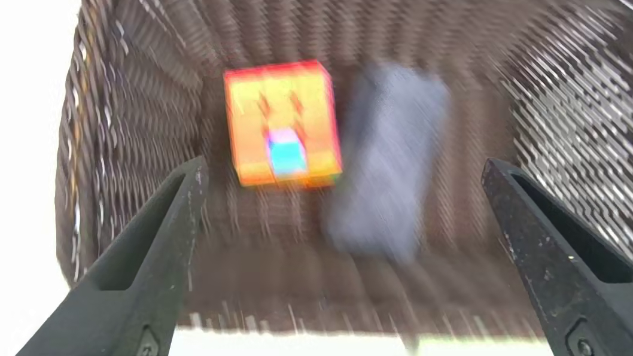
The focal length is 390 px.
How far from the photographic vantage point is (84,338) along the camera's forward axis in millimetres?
63

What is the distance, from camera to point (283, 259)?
23.6cm

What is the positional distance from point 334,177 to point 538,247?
0.168 meters

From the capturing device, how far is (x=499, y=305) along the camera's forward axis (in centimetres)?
19.0

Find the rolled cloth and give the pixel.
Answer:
(389, 157)

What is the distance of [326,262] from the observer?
0.233m

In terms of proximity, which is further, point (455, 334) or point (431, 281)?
point (431, 281)

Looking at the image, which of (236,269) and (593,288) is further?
(236,269)

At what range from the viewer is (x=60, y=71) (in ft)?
0.969

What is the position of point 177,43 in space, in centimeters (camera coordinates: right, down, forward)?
(-9.2, -8.9, 25.7)

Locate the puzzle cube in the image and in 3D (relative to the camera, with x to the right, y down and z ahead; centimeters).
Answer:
(281,125), at (-2.1, -3.2, 23.3)

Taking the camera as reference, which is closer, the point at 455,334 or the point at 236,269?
the point at 455,334

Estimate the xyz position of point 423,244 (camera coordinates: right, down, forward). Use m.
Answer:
(0.075, 0.047, 0.271)

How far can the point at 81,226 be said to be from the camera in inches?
7.05

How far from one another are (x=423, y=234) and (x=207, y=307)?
0.523 feet

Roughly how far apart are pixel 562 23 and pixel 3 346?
0.423 m

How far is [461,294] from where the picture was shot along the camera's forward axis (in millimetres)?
200

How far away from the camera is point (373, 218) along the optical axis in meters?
0.233

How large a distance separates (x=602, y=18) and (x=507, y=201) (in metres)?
0.185
